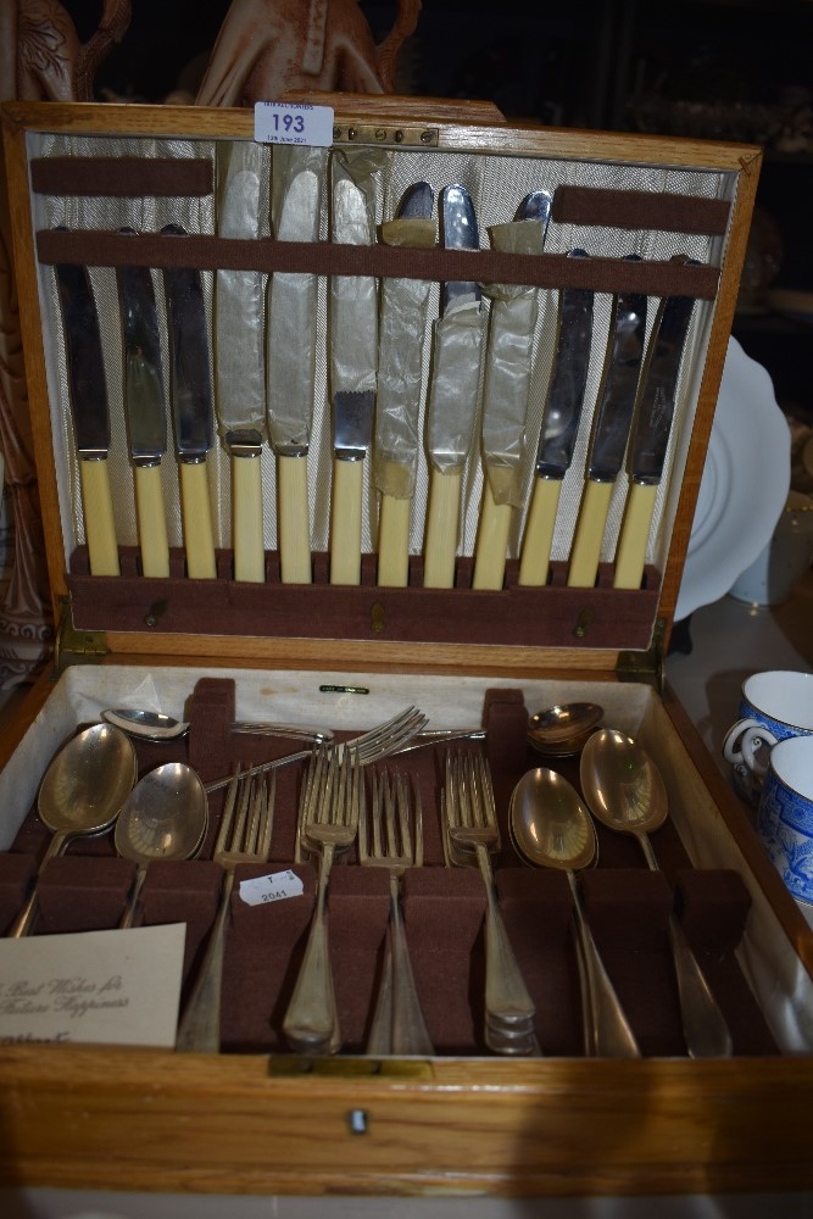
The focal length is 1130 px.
Would you say the white plate seen at <736, 483> lies more than 100 centimeters from where the camera is? no
Tell me if the fork seen at <324, 839> is nearer to the camera than 120 centimeters. yes
Based on this photo, what's the distance between the white plate seen at <736, 483> and the fork seen at <324, 839> (cm)? ~37.4 centimeters
Looking at this photo, what's the depth of the small white lot tag seen at <293, 123> (cm)? ~54.1 centimeters
How far apart are the knife with cream handle seen at <240, 352> and the spoon seen at <641, 813> in real space, point to point (cm)? ~31.6 centimeters
Let me know whether the knife with cream handle seen at <240, 352> is farther from the camera than 46 centimeters. yes
